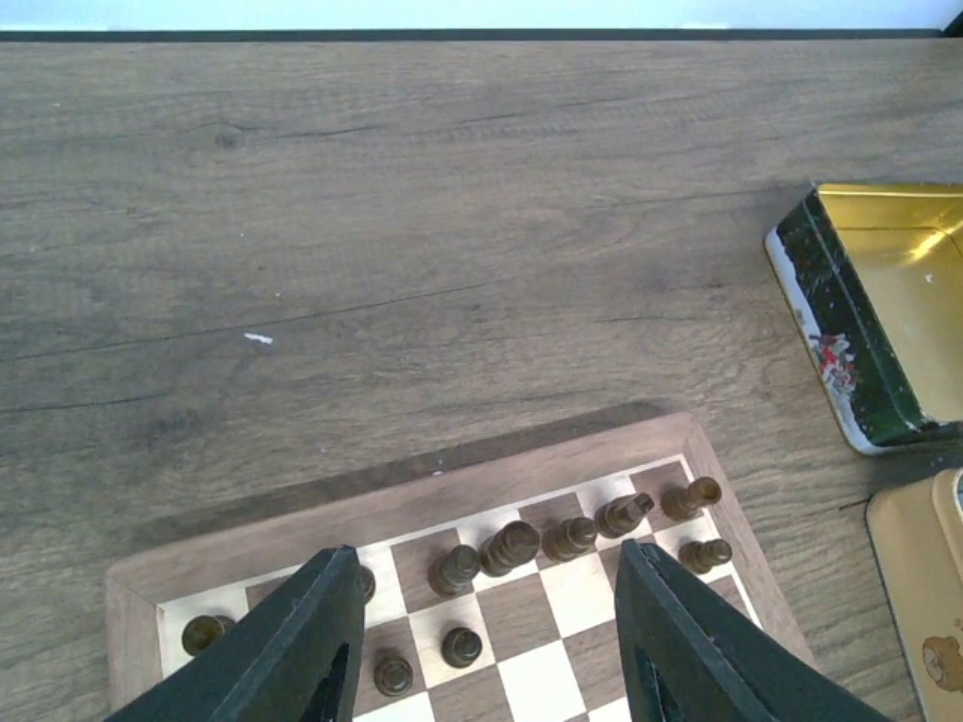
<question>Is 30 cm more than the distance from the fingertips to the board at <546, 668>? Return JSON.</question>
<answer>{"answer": true}</answer>
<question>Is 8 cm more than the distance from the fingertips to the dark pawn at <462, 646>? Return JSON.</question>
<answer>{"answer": false}</answer>
